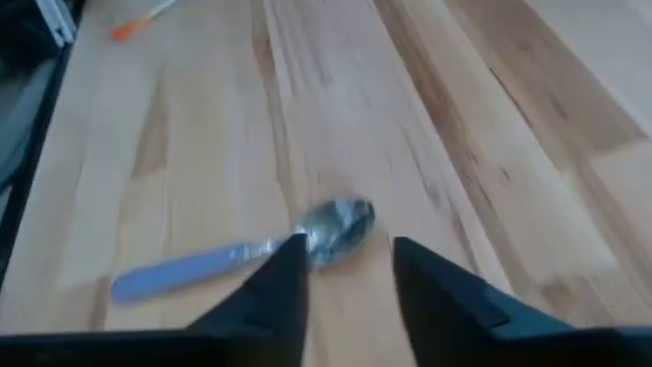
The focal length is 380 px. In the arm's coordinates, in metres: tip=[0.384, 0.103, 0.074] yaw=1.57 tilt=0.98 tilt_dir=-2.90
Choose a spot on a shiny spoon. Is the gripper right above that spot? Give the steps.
Shiny spoon: at (336, 225)
Going straight down, the gripper lands at: (407, 318)
Offset right in the image: about -0.029 m
Offset up in the image: about 0.044 m
Image right, in the arm's axes = (cos(yaw), sin(yaw)) = (cos(1.57), sin(1.57)) = (0.001, 1.000)
Image up, in the arm's axes = (-sin(yaw), cos(yaw)) = (-1.000, 0.001)
Move = offset right * image right + offset up * image up = -0.029 * (0.001, 1.000) + 0.044 * (-1.000, 0.001) = (-0.044, -0.029) m
New position = tip + move = (0.384, 0.103) + (-0.044, -0.029) = (0.340, 0.074) m
Distance to move = sqrt((-0.044)^2 + (-0.029)^2) = 0.053 m
Lined up (within 0.02 m)? 0.053 >= 0.02, so no
